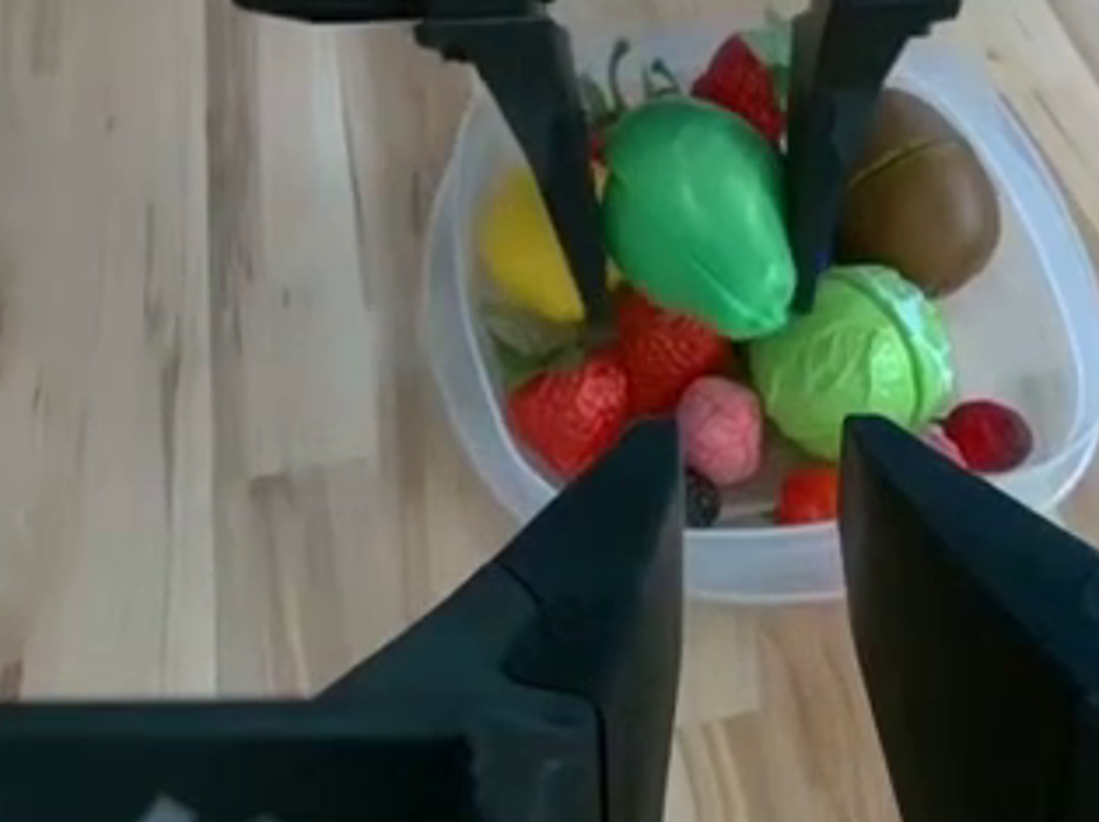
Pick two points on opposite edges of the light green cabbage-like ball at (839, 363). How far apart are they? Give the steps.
True size ≈ 5.2 cm
Edges: (760, 394), (946, 322)
Size in pixels = √((946 − 760)² + (394 − 322)²) = 199 px
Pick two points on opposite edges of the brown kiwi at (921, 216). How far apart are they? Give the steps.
True size ≈ 4.2 cm
Edges: (900, 271), (956, 131)
Size in pixels = √((956 − 900)² + (271 − 131)²) = 151 px
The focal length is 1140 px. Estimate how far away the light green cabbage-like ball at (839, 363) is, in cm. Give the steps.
Depth = focal length × true size ÷ size in pixels = 1140 × 5.2 ÷ 199 = 29.8 cm
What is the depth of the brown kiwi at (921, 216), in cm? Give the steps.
Depth = focal length × true size ÷ size in pixels = 1140 × 4.2 ÷ 151 = 31.7 cm
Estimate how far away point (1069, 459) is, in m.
0.306
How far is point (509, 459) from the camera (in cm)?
29.5
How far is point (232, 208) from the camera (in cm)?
35.4
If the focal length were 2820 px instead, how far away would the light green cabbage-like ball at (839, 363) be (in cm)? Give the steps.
Depth = focal length × true size ÷ size in pixels = 2820 × 5.2 ÷ 199 = 73.7 cm
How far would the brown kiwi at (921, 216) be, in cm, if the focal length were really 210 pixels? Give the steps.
Depth = focal length × true size ÷ size in pixels = 210 × 4.2 ÷ 151 = 5.8 cm
